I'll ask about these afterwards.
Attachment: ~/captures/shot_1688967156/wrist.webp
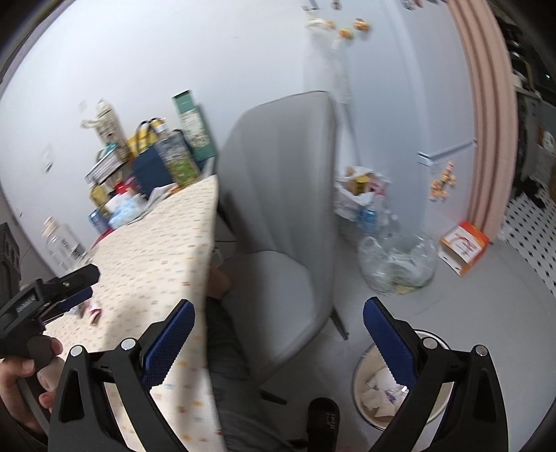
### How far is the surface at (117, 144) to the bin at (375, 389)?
roughly 142.4 centimetres

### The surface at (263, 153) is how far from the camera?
Maybe 55.3 centimetres.

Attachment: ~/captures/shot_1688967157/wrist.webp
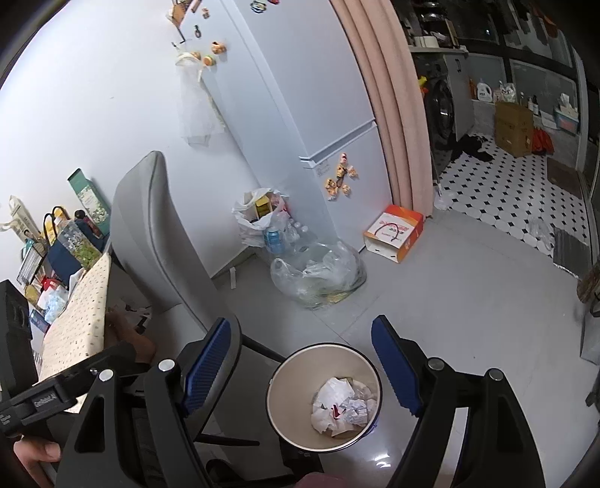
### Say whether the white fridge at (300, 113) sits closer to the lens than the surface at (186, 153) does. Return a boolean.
true

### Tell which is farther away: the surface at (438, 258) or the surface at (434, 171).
Farther: the surface at (434, 171)

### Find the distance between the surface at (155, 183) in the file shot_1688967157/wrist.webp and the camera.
Depth: 35.8 centimetres.

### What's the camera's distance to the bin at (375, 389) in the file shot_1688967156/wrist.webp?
46.1 centimetres.

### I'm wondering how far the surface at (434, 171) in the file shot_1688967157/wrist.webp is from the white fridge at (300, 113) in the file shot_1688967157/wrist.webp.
About 89.2 centimetres apart.

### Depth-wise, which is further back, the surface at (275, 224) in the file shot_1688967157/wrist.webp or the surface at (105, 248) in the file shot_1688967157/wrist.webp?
The surface at (275, 224) in the file shot_1688967157/wrist.webp, I'd say.

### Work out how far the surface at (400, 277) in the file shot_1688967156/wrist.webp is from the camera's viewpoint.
Somewhere near 80.1 centimetres.

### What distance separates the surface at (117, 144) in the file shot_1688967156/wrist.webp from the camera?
It's roughly 74.3 centimetres from the lens.

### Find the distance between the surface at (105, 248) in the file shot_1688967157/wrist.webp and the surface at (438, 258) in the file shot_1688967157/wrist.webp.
Roughly 140.2 centimetres in a straight line.

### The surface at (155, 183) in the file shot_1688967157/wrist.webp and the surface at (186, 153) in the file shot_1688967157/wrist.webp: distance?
About 76.1 centimetres apart.

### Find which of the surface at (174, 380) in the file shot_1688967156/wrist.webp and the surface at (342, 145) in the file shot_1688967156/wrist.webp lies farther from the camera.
The surface at (342, 145) in the file shot_1688967156/wrist.webp is the farther one.

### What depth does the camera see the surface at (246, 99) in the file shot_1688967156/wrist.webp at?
I'd estimate 85.8 centimetres.

